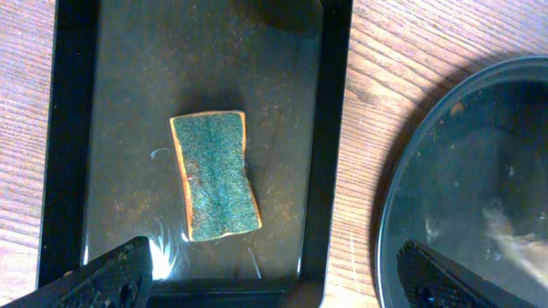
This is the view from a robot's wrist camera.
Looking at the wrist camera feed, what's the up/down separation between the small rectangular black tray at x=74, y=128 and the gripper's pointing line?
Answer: Up: 6 mm.
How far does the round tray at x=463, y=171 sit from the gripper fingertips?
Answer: About 261 mm.
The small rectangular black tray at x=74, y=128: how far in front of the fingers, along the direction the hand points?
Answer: About 105 mm.
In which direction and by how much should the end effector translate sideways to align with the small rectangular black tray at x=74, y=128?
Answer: Left: 137 mm.
